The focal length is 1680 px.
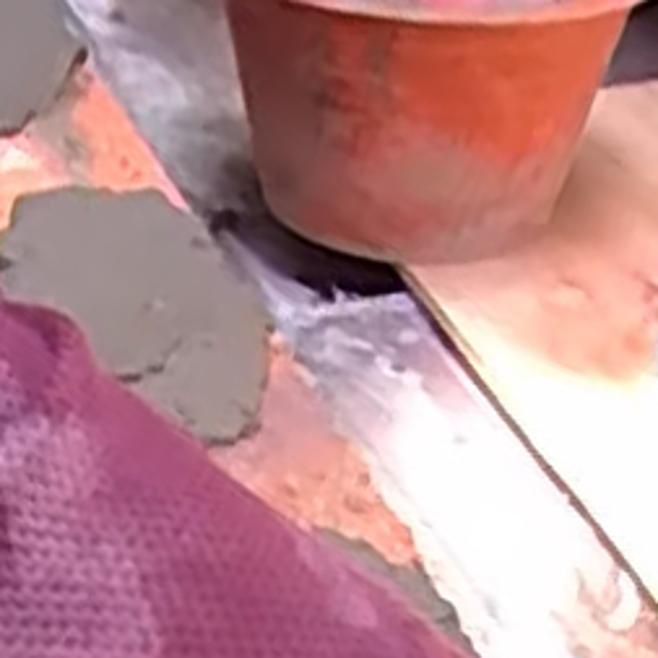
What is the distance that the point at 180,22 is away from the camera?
46.05 inches

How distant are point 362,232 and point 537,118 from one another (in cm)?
10.3

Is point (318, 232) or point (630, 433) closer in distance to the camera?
point (630, 433)

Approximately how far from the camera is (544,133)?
0.82m

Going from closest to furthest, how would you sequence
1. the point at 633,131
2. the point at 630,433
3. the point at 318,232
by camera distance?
the point at 630,433
the point at 318,232
the point at 633,131

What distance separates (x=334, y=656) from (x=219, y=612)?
0.62 inches

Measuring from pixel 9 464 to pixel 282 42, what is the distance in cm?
60.8

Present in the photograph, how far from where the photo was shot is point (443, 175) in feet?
2.67

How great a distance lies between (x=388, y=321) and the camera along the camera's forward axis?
32.77 inches

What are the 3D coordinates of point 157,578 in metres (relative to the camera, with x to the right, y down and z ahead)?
(-0.021, 0.030, 0.204)

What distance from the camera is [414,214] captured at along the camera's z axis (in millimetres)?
827

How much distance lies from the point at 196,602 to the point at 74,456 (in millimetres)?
23

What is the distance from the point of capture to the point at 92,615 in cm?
19.9

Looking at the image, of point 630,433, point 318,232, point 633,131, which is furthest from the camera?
point 633,131

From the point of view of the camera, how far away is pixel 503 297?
2.757ft

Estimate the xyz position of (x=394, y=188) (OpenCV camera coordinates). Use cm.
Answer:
(3.2, -6.7, 81.6)

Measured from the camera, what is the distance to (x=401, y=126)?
2.584 feet

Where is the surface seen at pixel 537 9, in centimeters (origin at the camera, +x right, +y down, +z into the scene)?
(9.2, -14.0, 74.6)

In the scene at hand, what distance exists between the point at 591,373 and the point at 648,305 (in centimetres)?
7.1

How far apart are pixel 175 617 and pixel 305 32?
0.59 meters

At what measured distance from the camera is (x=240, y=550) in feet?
0.70
